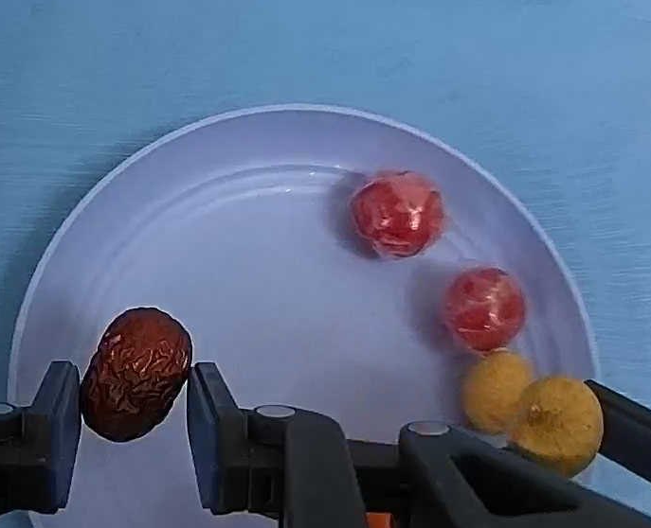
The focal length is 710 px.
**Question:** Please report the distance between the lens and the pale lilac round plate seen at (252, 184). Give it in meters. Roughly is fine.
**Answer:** 0.25 meters.

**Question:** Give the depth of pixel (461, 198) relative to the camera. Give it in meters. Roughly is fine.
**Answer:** 0.26 meters.

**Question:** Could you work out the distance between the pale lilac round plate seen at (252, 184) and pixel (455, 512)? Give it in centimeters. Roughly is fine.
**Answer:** 18 centimeters.

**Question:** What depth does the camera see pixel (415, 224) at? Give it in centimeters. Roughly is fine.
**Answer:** 25 centimeters.

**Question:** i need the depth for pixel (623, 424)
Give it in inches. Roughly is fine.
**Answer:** 7 inches.

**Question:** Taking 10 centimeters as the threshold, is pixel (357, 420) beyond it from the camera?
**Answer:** Yes.

